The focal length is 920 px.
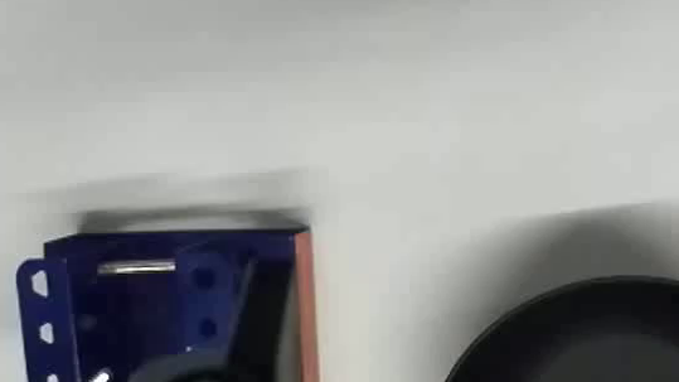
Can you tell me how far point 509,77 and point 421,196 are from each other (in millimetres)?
67

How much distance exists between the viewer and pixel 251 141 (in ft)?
1.474

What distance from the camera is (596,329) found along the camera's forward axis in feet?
1.332

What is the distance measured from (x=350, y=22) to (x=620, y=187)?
0.476ft

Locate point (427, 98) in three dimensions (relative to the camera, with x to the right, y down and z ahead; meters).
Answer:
(0.041, -0.042, 0.430)

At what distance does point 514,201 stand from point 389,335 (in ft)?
0.287

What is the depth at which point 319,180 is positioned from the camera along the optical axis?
0.443 metres

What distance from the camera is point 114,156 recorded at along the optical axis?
0.466m

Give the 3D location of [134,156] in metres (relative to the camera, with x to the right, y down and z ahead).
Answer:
(-0.099, -0.016, 0.464)

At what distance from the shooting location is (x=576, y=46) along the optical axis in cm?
41.3

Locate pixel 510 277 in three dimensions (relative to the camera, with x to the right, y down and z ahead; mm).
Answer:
(80, 41, 424)

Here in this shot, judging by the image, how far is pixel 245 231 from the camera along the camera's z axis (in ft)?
1.449

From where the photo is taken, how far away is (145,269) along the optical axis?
0.434 metres

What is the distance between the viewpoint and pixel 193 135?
45.6 centimetres

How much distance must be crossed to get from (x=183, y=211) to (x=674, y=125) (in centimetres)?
23.4

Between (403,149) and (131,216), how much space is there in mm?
139

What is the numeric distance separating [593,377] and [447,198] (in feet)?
0.348

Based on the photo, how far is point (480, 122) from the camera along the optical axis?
16.72 inches
